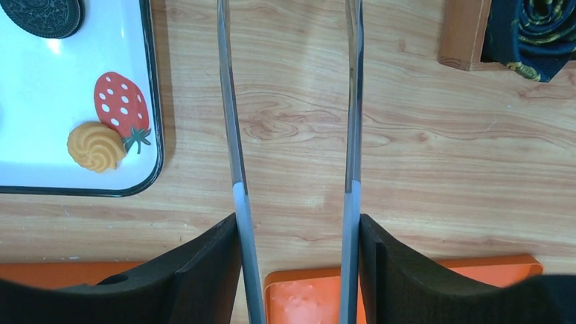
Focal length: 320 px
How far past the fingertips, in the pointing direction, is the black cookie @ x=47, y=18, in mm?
~139 millimeters

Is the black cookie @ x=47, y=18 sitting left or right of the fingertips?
left

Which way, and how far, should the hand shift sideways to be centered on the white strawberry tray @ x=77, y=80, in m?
left: 0.171 meters

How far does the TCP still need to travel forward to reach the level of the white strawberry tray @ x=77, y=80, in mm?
~128 millimeters

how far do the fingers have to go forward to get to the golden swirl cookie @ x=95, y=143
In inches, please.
~3.9 inches

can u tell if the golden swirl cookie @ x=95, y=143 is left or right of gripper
left

